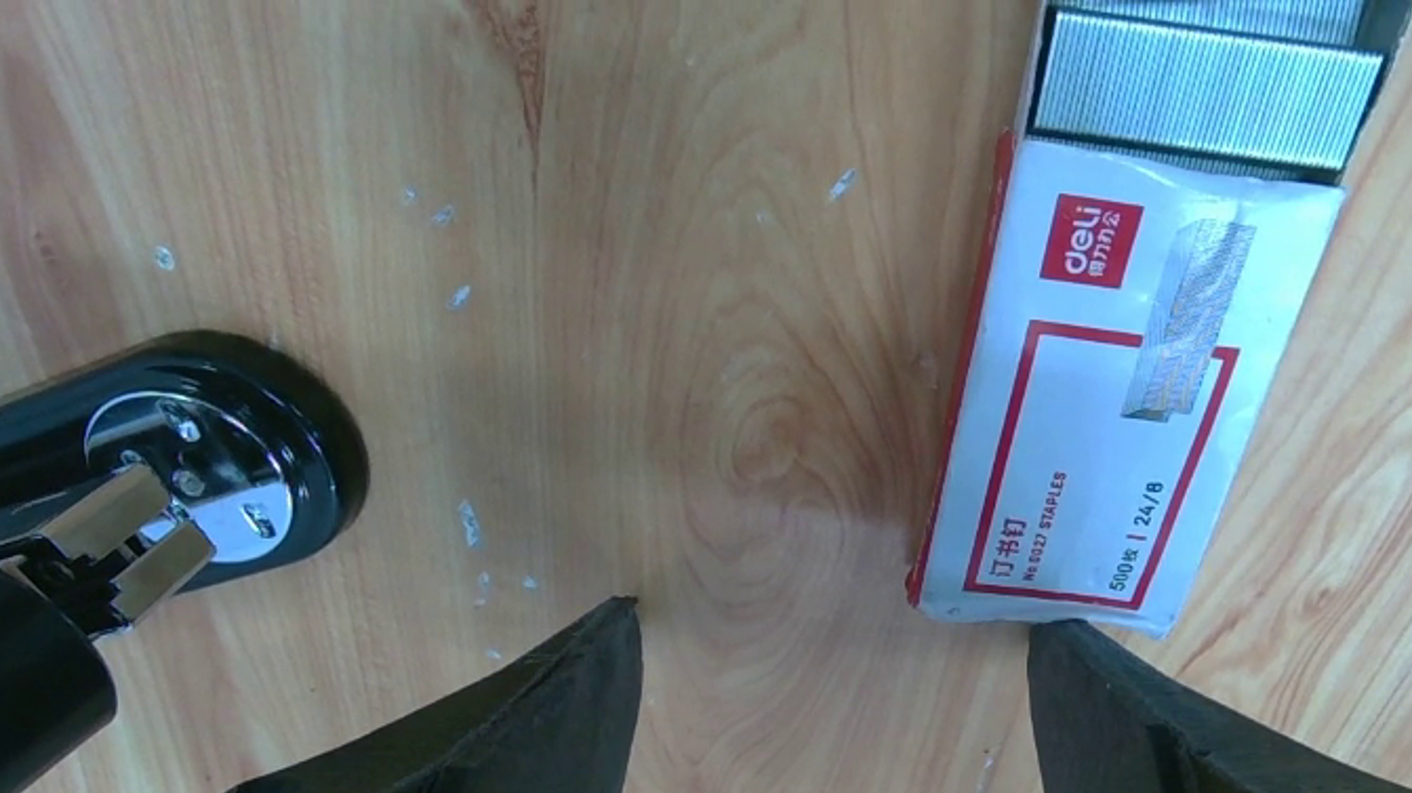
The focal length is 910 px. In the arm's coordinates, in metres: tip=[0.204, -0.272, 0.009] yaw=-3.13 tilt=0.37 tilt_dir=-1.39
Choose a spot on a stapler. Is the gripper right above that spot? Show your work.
Stapler: at (146, 474)
Where the gripper would land: (833, 612)
Error right in the image ≈ -0.088 m
Error up in the image ≈ 0.035 m
Image right, in the arm's axes = (cos(yaw), sin(yaw)) = (cos(-3.13), sin(-3.13)) = (-1.000, -0.012)
Image up, in the arm's axes = (-sin(yaw), cos(yaw)) = (0.012, -1.000)
Move = error right × image right + error up × image up = -0.088 × (-1.000, -0.012) + 0.035 × (0.012, -1.000) = (0.088, -0.034) m
New position = tip + move = (0.204, -0.272) + (0.088, -0.034) = (0.292, -0.306) m
Distance to move = √(0.088² + (-0.034)²) = 0.094 m
Lined up (within 0.02 m)? 0.094 ≥ 0.02, so no
